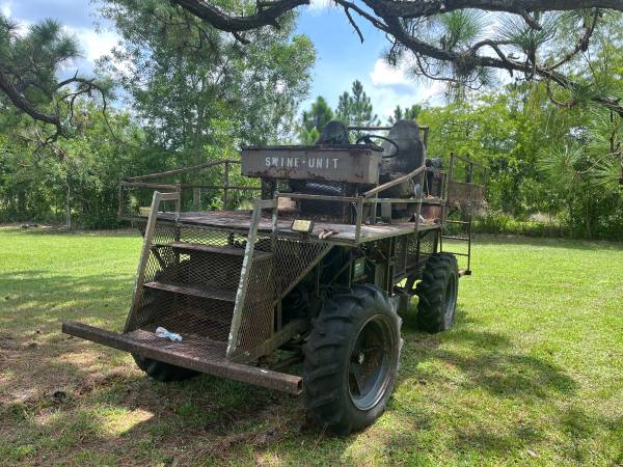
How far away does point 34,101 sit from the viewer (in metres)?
7.35

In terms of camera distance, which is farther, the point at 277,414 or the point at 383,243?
the point at 383,243

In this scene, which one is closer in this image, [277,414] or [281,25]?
[277,414]

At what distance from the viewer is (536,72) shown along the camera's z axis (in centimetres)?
442

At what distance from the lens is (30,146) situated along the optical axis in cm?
1019

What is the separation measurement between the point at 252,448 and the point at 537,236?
1952 centimetres

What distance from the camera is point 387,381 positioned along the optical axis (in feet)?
12.4

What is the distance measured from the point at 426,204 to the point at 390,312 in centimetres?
267

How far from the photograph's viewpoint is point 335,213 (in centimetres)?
470

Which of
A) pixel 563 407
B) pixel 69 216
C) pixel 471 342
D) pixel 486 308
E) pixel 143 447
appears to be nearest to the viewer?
pixel 143 447

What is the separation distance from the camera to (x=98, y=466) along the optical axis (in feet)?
9.67

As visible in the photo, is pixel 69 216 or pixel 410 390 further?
pixel 69 216

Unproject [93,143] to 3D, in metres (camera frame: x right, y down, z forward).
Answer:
(-8.36, -3.45, 19.61)

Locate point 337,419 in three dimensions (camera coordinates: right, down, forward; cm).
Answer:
(16, 116, 317)

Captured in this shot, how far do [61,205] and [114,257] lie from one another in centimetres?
1350

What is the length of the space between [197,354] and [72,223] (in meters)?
22.2

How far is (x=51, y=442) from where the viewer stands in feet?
10.5

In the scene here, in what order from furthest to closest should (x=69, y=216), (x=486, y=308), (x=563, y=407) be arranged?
(x=69, y=216) > (x=486, y=308) > (x=563, y=407)

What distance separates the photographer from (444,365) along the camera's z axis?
4770 millimetres

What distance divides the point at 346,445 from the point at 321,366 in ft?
1.88

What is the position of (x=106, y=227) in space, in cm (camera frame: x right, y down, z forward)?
(-873, -24, 2172)

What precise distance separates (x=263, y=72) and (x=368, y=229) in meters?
19.7

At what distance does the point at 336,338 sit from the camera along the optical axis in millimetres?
3150
